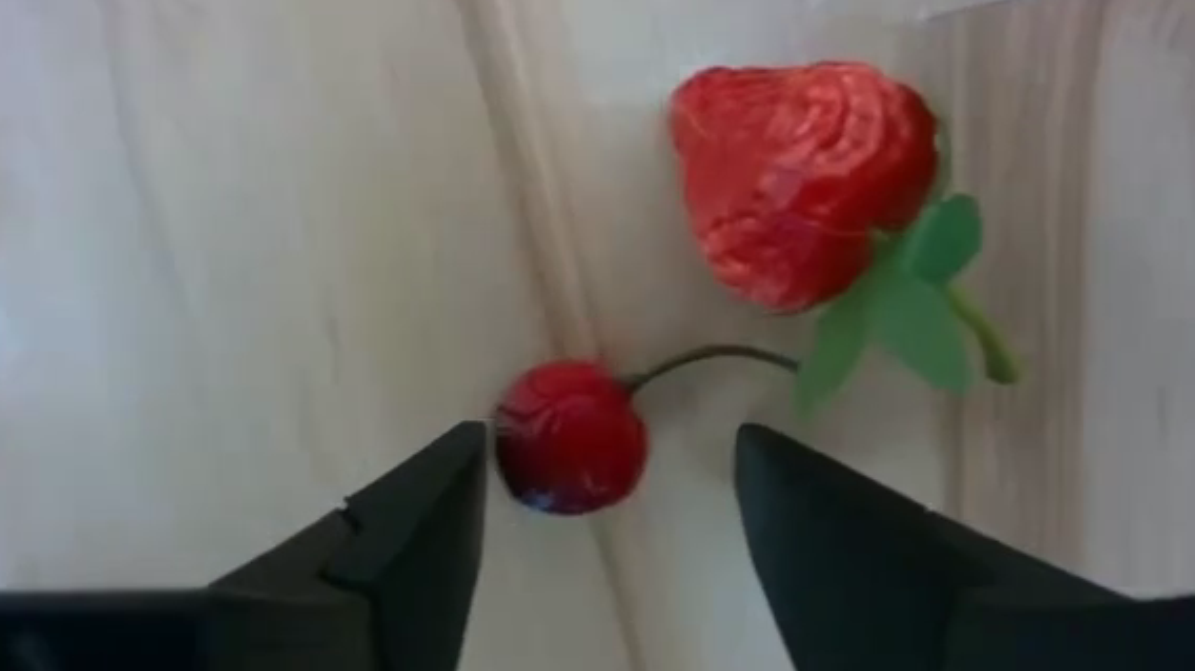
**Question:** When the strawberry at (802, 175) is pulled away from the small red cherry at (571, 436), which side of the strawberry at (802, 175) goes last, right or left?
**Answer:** Left.

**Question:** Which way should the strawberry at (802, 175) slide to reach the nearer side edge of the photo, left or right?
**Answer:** Right.

